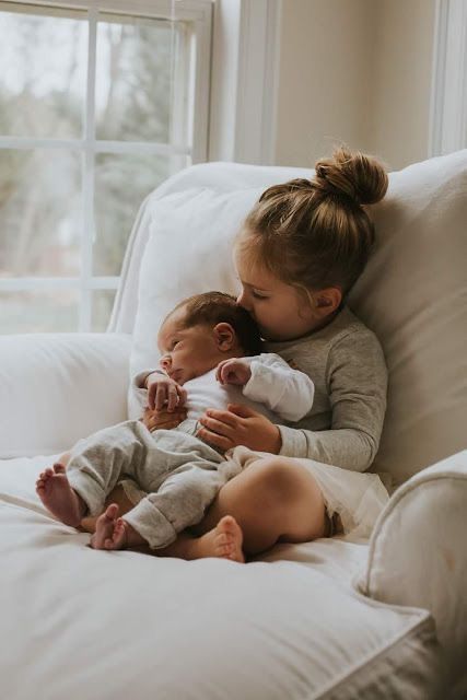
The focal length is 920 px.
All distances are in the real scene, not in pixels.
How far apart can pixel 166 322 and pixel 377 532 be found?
641 mm

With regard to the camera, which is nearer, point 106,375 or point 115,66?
point 106,375

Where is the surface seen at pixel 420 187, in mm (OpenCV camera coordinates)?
(292, -254, 1442)

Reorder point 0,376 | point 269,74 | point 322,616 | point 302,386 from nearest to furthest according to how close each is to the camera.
point 322,616 < point 302,386 < point 0,376 < point 269,74

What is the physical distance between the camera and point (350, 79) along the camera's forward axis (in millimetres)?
2504

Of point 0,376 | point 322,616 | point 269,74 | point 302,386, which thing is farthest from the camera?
point 269,74

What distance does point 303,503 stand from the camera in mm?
1192

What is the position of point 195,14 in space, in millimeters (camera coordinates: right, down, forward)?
(-107, -935, 2572)

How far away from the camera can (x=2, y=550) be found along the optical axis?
1096 mm

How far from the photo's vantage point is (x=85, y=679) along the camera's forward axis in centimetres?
80

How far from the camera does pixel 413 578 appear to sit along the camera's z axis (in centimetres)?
98

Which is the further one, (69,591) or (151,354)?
(151,354)

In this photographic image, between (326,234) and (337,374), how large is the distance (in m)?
0.22

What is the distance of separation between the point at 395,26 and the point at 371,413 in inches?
55.7

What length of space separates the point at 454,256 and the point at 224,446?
1.45ft

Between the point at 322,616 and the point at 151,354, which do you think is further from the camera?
the point at 151,354

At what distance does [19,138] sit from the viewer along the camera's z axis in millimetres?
2471

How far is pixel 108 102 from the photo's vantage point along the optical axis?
2547 mm

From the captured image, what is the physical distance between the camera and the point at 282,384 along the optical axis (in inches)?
53.4

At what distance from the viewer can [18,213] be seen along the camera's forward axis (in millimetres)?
2514

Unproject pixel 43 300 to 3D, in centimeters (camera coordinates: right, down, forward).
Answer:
(-53, -14, 258)

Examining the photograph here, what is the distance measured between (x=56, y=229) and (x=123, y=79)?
454 millimetres

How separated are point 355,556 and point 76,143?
1.68 meters
